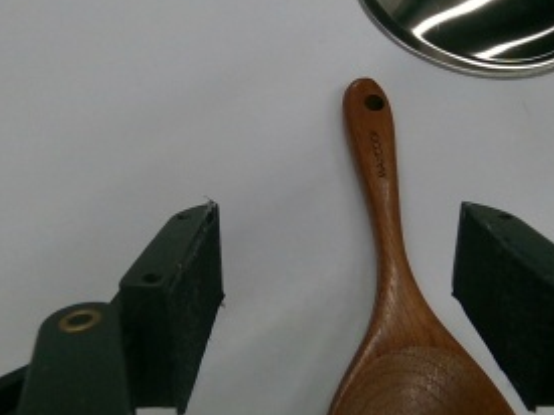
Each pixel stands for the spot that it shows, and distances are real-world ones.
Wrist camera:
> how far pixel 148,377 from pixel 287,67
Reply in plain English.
About 19.2 centimeters.
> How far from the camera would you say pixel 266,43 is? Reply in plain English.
I'd say 24.0 centimeters.
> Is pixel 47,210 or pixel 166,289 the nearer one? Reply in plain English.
It looks like pixel 166,289 is nearer.
